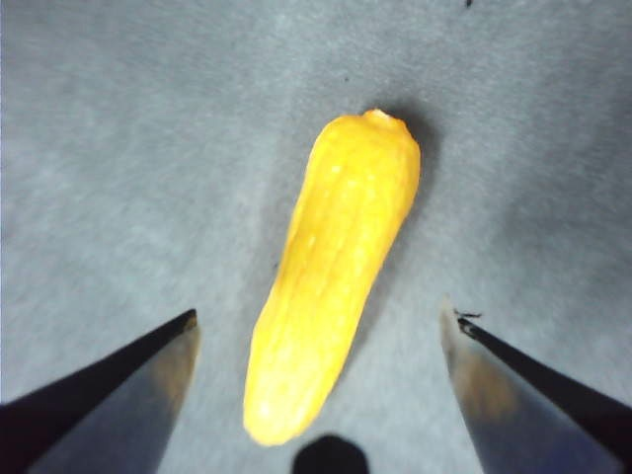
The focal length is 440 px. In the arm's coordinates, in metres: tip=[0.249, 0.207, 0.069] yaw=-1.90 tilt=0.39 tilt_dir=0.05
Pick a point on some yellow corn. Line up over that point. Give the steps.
Yellow corn: at (360, 183)
Where the gripper would land: (332, 309)
Gap right in the picture: about 0.009 m
Gap up in the picture: about 0.044 m
Picture right, in the arm's axes = (cos(yaw), sin(yaw)) = (cos(-1.90), sin(-1.90)) = (-0.323, -0.946)
Picture up, in the arm's axes = (-sin(yaw), cos(yaw)) = (0.946, -0.323)
Move = gap right * picture right + gap up * picture up = 0.009 * (-0.323, -0.946) + 0.044 * (0.946, -0.323) = (0.039, -0.023) m
New position = tip + move = (0.249, 0.207) + (0.039, -0.023) = (0.288, 0.184) m
Length of the move = sqrt(0.039^2 + (-0.023)^2) = 0.045 m
Already lined up (within 0.02 m)? 0.045 >= 0.02, so no
